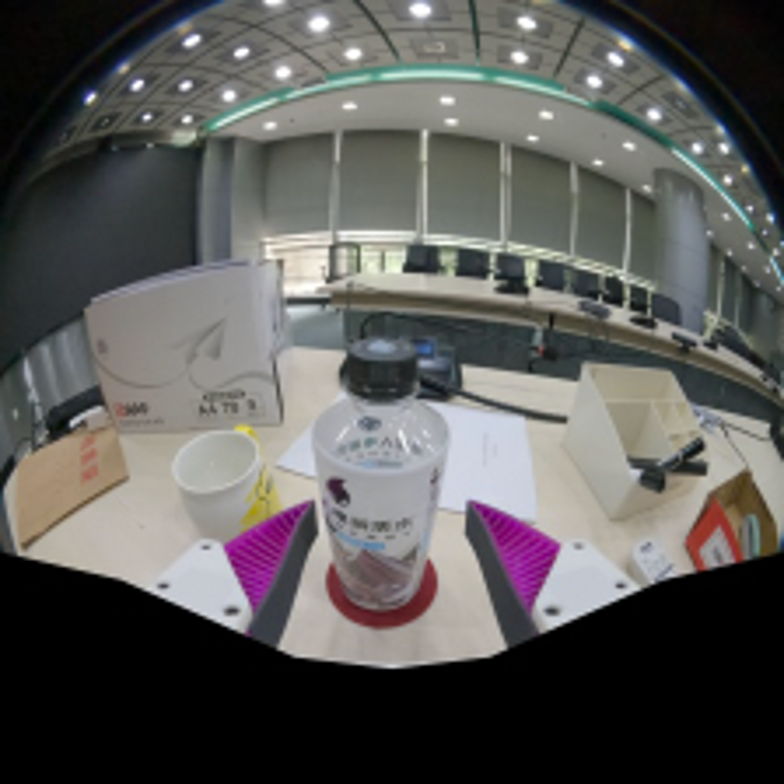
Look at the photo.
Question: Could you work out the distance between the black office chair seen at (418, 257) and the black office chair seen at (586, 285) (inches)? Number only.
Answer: 113.4

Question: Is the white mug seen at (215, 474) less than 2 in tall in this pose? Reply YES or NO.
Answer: NO

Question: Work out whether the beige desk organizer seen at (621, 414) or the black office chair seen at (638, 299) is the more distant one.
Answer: black office chair

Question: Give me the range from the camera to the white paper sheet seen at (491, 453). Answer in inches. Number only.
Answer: 14.4

